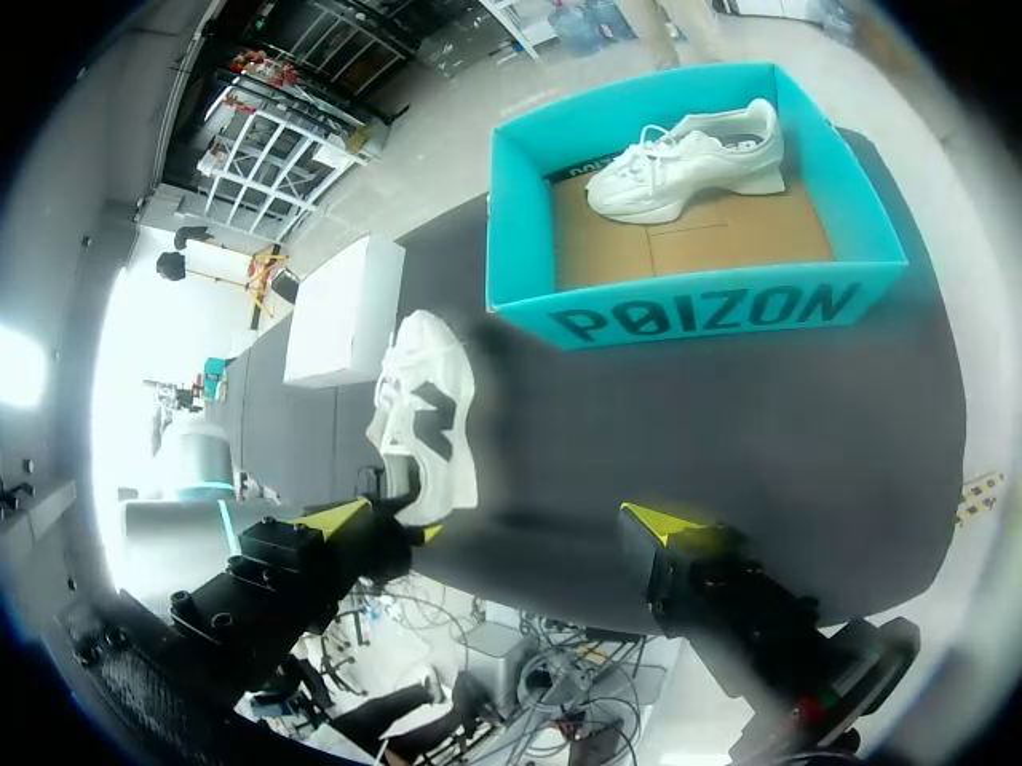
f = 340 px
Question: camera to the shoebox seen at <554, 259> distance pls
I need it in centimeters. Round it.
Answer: about 45 centimeters

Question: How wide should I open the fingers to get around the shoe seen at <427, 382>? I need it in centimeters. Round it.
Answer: about 12 centimeters

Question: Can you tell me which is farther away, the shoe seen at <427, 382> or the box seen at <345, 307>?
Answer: the box

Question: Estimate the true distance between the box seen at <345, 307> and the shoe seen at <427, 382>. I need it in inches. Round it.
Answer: about 13 inches

